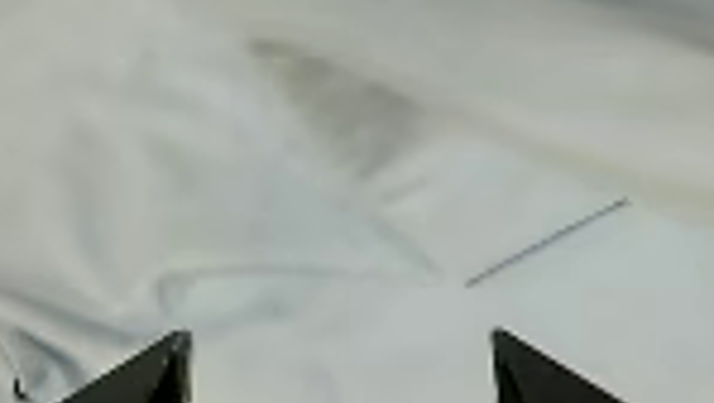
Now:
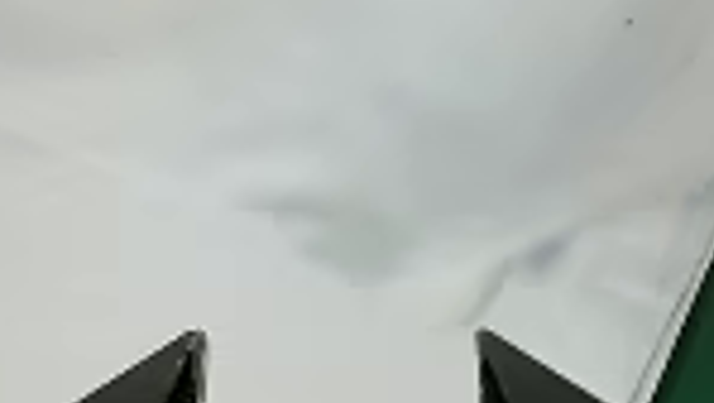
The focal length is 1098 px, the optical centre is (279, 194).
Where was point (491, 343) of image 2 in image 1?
on the gripper
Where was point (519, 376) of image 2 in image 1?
on the gripper
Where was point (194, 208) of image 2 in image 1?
out of view
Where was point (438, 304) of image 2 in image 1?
out of view
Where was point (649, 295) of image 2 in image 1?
out of view
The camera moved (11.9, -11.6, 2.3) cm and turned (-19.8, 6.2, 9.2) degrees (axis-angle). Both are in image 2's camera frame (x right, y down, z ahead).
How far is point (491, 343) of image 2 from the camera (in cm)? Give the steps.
Match in image 1: it moves with the camera, so can't triangulate
Depth: about 16.1 cm
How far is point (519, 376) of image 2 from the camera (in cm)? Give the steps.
Match in image 1: it moves with the camera, so can't triangulate
Depth: about 14.6 cm
